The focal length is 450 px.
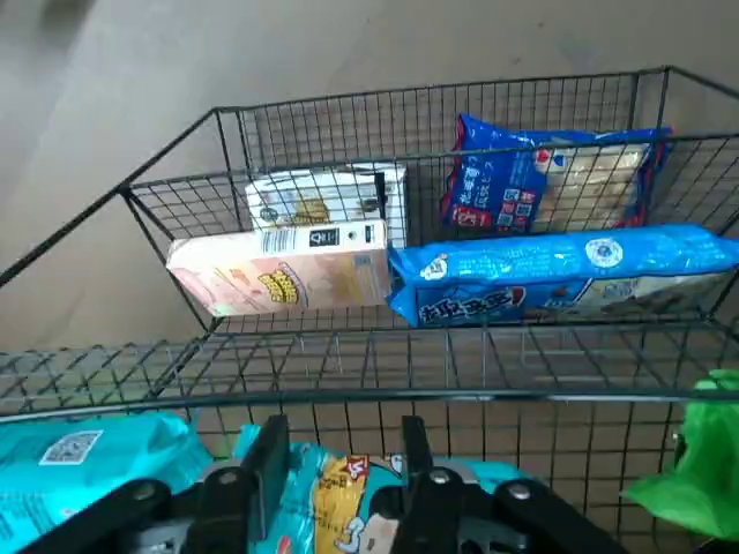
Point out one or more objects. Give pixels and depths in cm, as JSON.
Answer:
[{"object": "chips bag", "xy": [336, 503], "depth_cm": 15.1}]

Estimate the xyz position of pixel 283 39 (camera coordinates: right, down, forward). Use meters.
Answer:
(-0.087, -0.238, 0.441)

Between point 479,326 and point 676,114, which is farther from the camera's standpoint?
point 676,114

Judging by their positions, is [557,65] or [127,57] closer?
[557,65]

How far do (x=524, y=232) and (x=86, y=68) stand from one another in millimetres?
487

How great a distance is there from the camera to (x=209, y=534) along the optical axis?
3.15 inches

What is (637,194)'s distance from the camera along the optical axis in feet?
1.346

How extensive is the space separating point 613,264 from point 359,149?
0.281 m

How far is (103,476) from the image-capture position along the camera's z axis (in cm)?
14.8

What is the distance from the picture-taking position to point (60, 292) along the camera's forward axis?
0.570 meters

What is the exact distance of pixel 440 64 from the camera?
0.434 m

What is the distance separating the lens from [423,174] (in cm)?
46.9

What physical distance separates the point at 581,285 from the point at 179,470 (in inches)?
9.89

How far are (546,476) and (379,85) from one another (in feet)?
1.722

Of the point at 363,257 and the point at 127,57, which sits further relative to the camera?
the point at 127,57

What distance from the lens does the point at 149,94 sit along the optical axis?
47.2cm

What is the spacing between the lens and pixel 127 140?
49.2cm

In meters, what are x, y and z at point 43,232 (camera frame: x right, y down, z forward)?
(-0.401, -0.057, 0.542)
